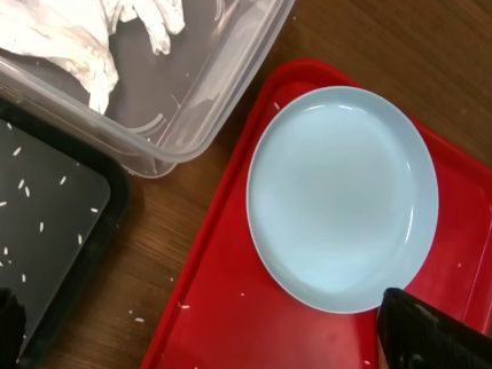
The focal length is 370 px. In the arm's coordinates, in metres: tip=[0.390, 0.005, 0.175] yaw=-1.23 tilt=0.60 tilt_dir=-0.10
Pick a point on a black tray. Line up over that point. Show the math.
Black tray: pixel (62, 245)
Going straight down, the gripper lands at: (128, 241)
Error right in the image ≈ -0.045 m
Error up in the image ≈ -0.002 m
Image right, in the arm's axes = (cos(yaw), sin(yaw)) = (cos(-1.23), sin(-1.23)) = (0.334, -0.942)
Image up, in the arm's axes = (-sin(yaw), cos(yaw)) = (0.942, 0.334)
Move = error right · image right + error up · image up = -0.045 · (0.334, -0.942) + (-0.002) · (0.942, 0.334) = (-0.017, 0.042) m
Target = tip + move = (0.390, 0.005) + (-0.017, 0.042) = (0.373, 0.047) m
Distance to move = √((-0.017)² + 0.042²) = 0.045 m
Lined up already (within 0.02 m)? 0.045 ≥ 0.02, so no
